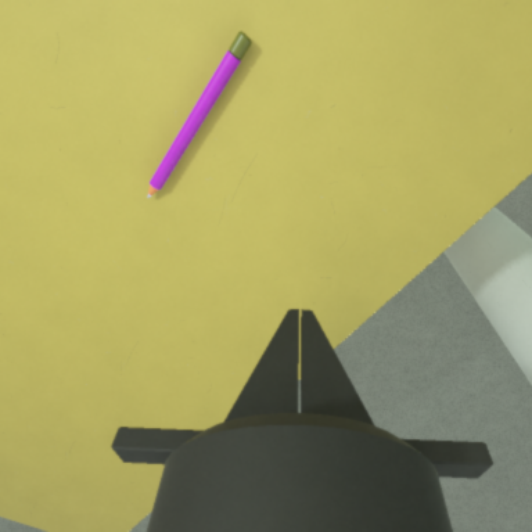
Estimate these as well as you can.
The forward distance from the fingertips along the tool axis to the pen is 10 cm.
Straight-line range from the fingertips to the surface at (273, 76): 13 cm.
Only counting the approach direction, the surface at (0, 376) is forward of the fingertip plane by 8 cm.
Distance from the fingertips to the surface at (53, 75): 19 cm.
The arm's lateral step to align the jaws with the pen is 5 cm to the left.
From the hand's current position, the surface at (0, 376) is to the left.
